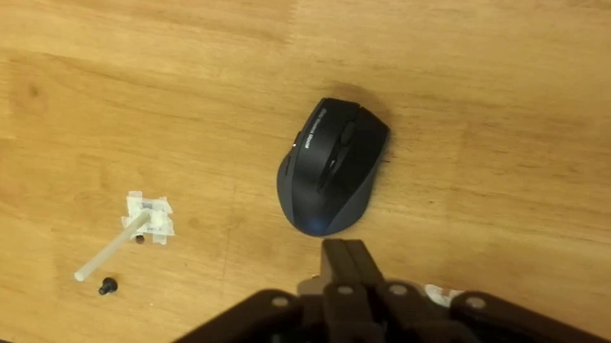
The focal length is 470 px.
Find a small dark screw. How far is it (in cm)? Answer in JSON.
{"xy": [108, 286], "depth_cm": 43.2}
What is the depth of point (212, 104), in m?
0.36
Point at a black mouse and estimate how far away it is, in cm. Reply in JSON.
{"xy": [334, 178], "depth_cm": 32.2}
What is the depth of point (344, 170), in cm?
31.9
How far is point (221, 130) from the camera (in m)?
0.36
